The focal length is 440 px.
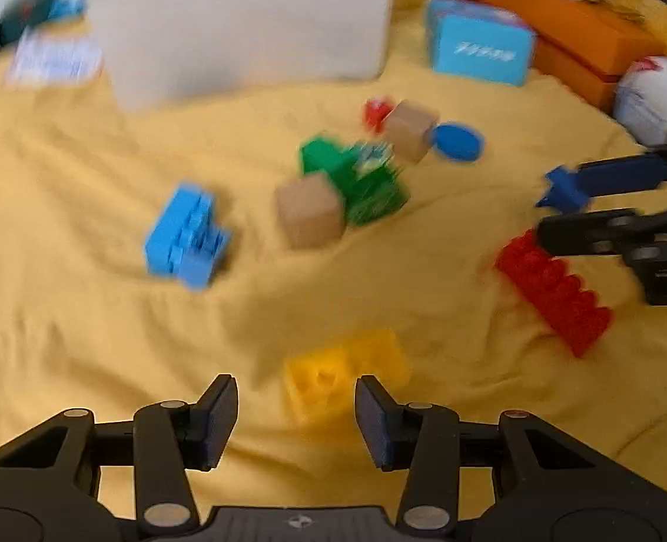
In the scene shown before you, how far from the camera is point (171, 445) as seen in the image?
3.03 inches

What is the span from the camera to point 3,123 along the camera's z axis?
1.017 ft

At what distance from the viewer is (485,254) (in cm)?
24.2

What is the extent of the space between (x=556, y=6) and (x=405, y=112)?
26.4 centimetres

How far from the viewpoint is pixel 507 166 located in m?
0.296

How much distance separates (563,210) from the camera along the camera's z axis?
0.832 ft

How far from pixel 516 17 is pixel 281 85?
0.267 metres

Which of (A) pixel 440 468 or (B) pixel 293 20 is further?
(B) pixel 293 20

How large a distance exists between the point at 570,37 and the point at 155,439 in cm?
48.8

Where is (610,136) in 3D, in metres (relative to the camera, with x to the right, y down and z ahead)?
(0.255, -0.123, 0.330)

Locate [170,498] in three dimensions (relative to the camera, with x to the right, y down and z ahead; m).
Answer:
(-0.026, 0.037, 0.060)

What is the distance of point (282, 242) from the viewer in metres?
0.243

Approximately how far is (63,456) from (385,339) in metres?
0.143

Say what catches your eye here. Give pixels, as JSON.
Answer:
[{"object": "yellow brick", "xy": [346, 378]}]

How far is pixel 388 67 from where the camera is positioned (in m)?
0.388

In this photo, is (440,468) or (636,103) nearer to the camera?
(440,468)

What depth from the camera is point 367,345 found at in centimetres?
18.6

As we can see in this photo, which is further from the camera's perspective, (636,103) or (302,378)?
(636,103)
